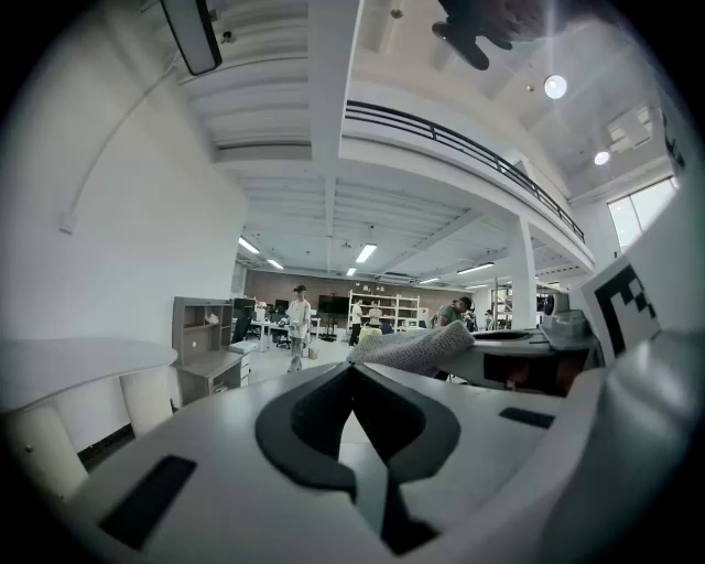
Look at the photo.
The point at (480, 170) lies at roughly 4.4 ft from the camera.
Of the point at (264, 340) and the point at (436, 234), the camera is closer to the point at (436, 234).
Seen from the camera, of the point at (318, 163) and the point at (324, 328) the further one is the point at (324, 328).
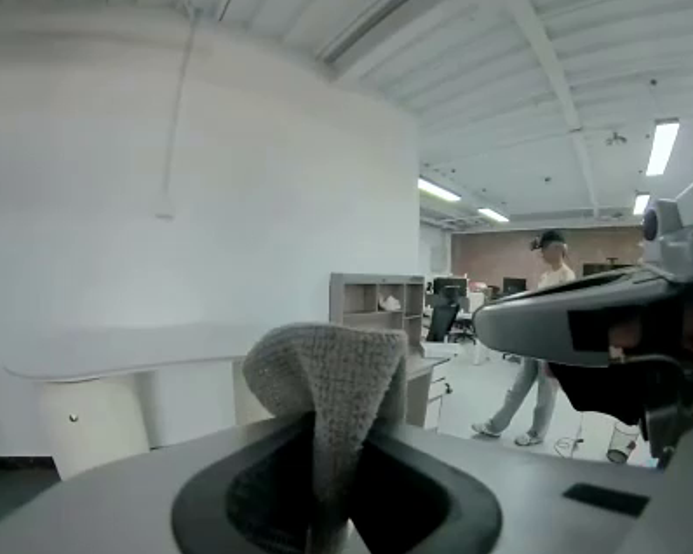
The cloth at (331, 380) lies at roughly 0.3 ft from the camera.
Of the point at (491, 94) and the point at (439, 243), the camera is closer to the point at (491, 94).
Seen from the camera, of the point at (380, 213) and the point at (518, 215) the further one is the point at (518, 215).
